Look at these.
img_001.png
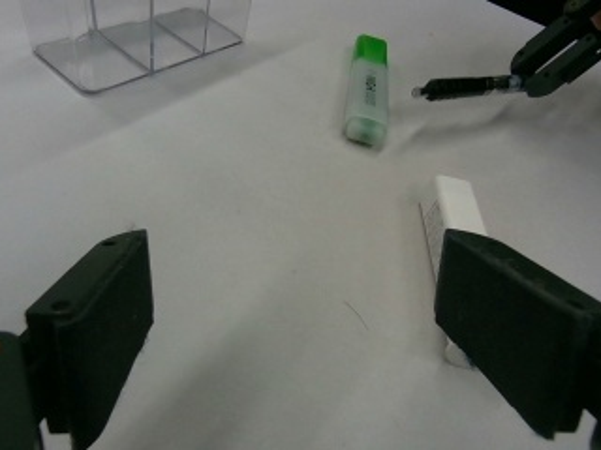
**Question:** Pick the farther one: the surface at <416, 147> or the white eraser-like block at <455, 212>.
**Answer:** The surface at <416, 147>.

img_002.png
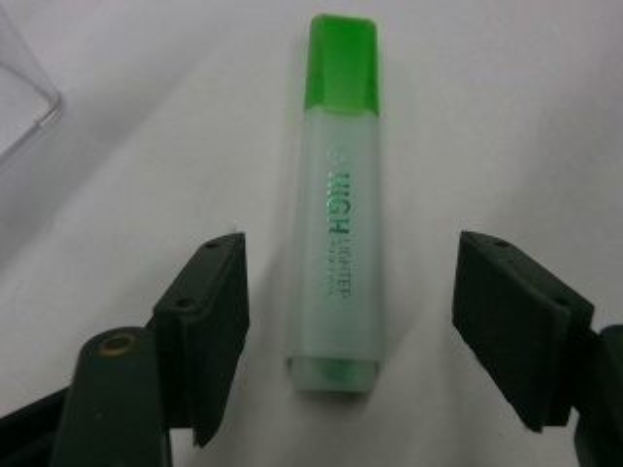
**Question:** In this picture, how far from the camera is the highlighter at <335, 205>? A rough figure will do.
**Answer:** About 12 centimeters.

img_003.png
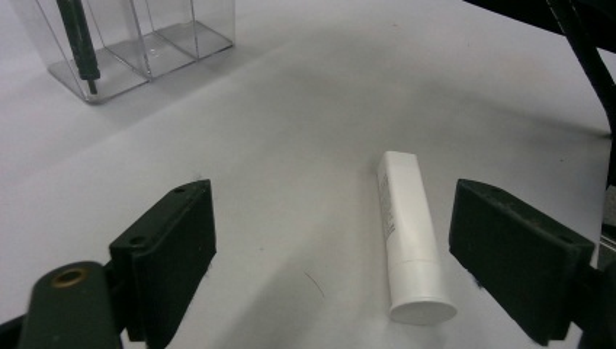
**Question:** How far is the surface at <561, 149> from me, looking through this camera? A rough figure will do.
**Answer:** About 24 centimeters.

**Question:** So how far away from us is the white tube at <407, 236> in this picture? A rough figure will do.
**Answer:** About 14 centimeters.

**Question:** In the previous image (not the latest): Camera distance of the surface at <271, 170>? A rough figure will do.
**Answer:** About 14 centimeters.

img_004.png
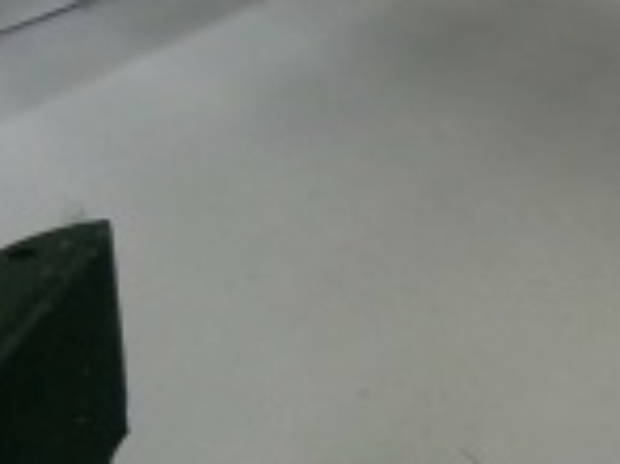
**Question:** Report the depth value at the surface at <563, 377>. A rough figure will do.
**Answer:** About 20 centimeters.

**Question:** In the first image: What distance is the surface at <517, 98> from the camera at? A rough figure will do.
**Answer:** About 33 centimeters.

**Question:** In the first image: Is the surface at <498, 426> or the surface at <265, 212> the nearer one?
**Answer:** The surface at <498, 426>.

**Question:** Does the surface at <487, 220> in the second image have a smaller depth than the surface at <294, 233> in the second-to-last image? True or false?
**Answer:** True.

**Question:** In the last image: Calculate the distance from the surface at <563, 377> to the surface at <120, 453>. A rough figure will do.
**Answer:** About 10 centimeters.

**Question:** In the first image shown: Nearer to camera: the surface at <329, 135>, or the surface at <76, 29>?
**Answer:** The surface at <76, 29>.

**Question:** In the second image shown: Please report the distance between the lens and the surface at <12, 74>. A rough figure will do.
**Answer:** About 14 centimeters.

